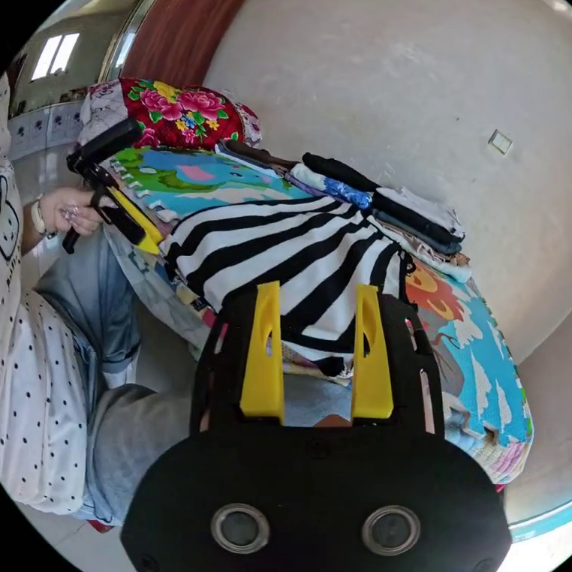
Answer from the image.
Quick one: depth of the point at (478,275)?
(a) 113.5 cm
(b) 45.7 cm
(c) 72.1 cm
a
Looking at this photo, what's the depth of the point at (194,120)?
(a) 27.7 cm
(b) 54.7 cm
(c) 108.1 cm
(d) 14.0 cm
c
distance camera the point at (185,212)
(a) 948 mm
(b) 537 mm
b
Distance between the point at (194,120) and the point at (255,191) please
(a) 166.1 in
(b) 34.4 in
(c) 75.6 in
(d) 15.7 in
b
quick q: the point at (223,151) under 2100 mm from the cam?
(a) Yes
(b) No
a
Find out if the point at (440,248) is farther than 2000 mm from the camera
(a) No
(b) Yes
a
